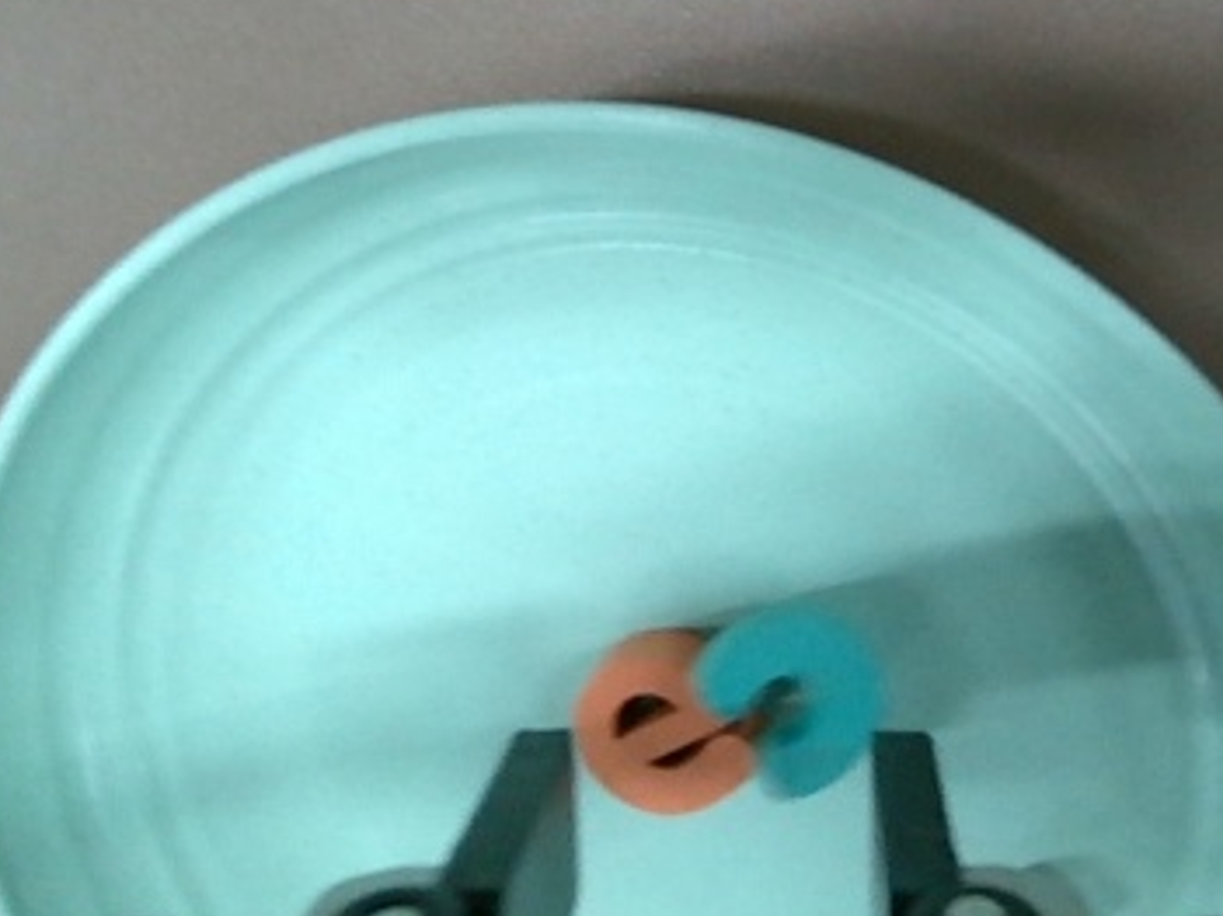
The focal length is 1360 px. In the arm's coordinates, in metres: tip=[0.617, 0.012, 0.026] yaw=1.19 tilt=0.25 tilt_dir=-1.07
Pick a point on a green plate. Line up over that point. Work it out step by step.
Green plate: pixel (479, 395)
Going straight down, the gripper lands at: (745, 727)
Error right in the picture ≈ -0.039 m
Error up in the picture ≈ 0.040 m
Picture right, in the arm's axes = (cos(yaw), sin(yaw)) = (cos(1.19), sin(1.19)) = (0.372, 0.928)
Picture up, in the arm's axes = (-sin(yaw), cos(yaw)) = (-0.928, 0.372)
Move = error right · picture right + error up · picture up = -0.039 · (0.372, 0.928) + 0.040 · (-0.928, 0.372) = (-0.052, -0.021) m
Target = tip + move = (0.617, 0.012) + (-0.052, -0.021) = (0.565, -0.009) m
Distance to move = √((-0.052)² + (-0.021)²) = 0.056 m
Lined up before the move (within 0.02 m)? 0.056 ≥ 0.02, so no
